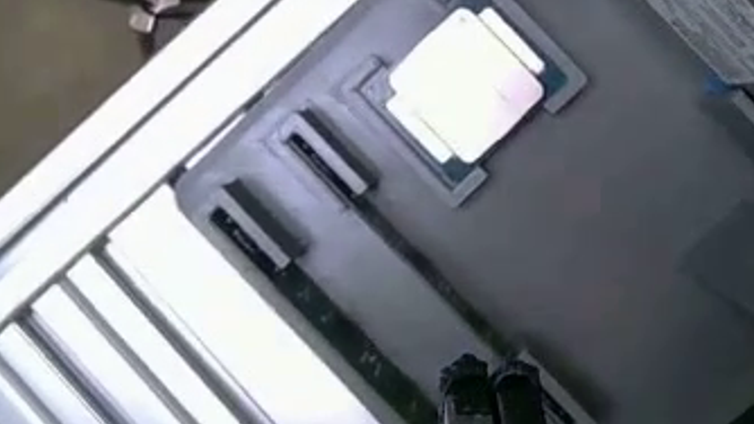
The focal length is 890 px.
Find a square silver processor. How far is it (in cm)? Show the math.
Pixel: (468, 84)
Edge pixels: (414, 138), (518, 34)
Size in pixels = √((518 - 414)² + (138 - 34)²) = 147 px
Real size ≈ 4.9 cm
Distance from the camera = focal length · real size / size in pixels = 890 · 4.9 / 147 = 29.7 cm
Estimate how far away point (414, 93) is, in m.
0.299
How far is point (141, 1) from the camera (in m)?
0.780
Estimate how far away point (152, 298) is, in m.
0.329
